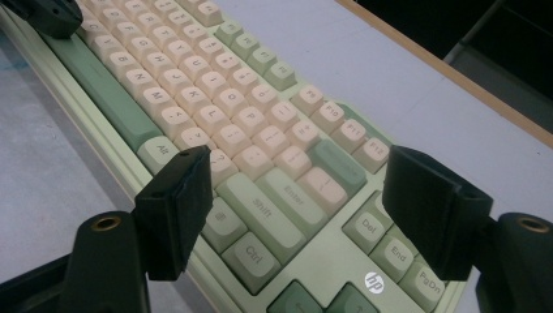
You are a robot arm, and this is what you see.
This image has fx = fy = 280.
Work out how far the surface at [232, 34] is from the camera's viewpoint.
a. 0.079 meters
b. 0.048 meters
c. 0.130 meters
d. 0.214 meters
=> d
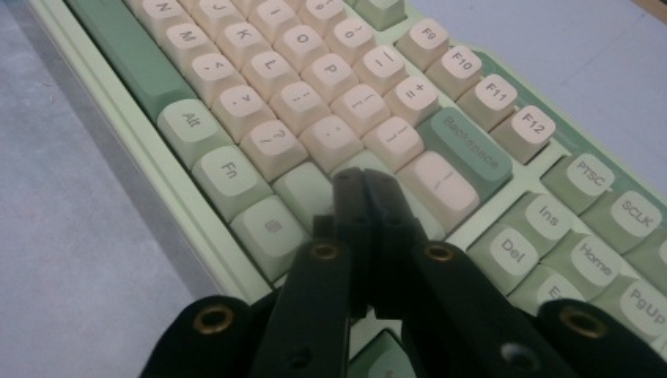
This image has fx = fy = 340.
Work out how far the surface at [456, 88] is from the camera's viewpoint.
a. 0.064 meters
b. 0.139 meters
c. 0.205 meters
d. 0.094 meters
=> b
